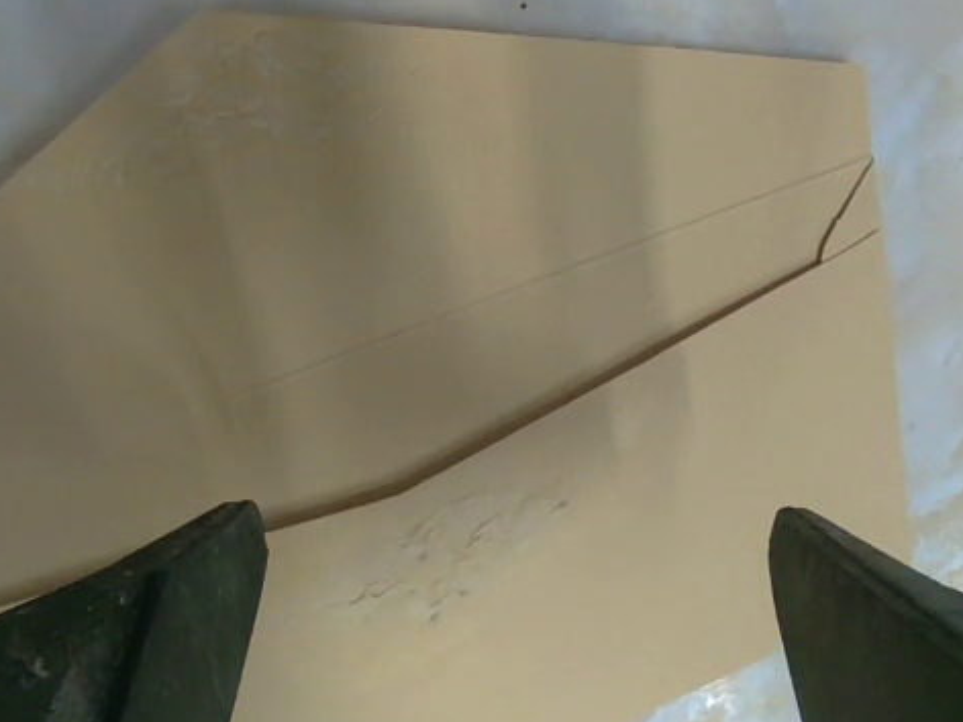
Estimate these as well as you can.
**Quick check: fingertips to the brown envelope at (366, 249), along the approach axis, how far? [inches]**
Around 1.5 inches to go.

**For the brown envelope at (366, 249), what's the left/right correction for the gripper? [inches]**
1.0 inches left, approximately.

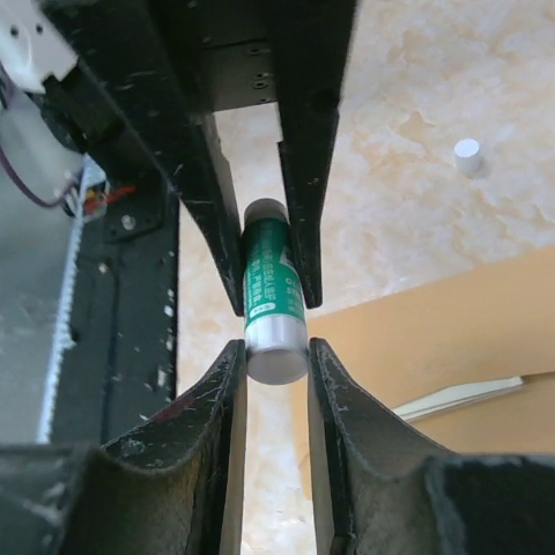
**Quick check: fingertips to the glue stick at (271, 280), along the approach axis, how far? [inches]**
Around 0.9 inches to go.

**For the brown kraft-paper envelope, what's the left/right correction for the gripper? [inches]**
5.9 inches right, approximately.

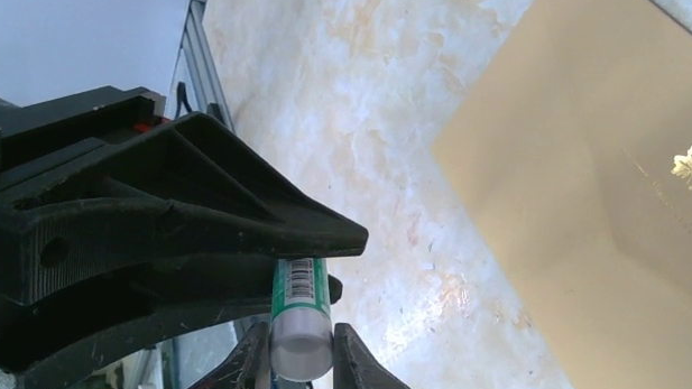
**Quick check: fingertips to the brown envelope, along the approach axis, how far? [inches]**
Around 1.6 inches to go.

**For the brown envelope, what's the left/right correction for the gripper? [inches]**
4.7 inches right, approximately.

